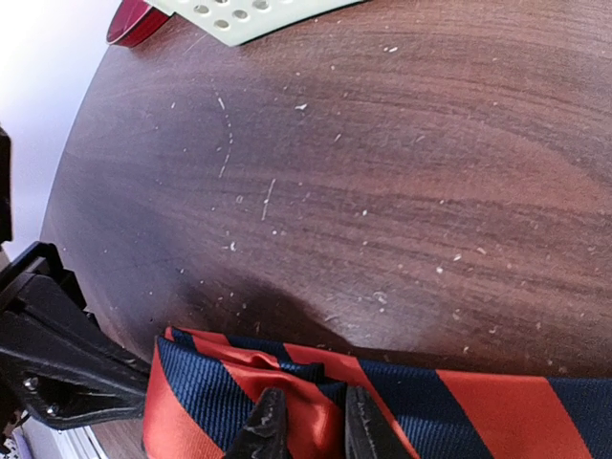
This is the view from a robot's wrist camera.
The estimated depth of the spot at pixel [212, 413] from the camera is 8 cm.
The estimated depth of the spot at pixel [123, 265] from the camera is 20 cm.
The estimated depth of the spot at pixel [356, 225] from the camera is 11 cm.
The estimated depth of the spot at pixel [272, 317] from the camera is 12 cm.
